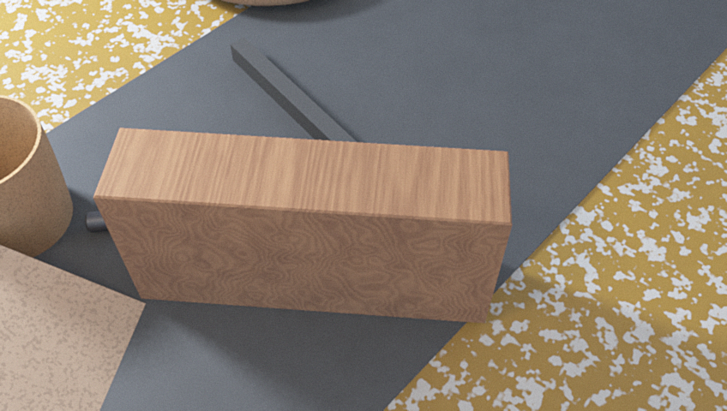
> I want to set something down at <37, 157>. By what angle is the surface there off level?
Approximately 90°.
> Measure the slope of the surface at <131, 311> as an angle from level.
Approximately 28°.
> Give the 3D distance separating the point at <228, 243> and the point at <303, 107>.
Approximately 12.9 centimeters.
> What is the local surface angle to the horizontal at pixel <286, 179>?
Approximately 0°.
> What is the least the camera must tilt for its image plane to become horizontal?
Approximately 37°.
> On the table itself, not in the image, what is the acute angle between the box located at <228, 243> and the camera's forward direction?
Approximately 85°.
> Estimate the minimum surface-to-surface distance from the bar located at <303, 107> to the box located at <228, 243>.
Approximately 4.2 centimeters.
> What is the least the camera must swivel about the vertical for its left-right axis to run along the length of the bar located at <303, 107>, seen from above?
Approximately 51°.
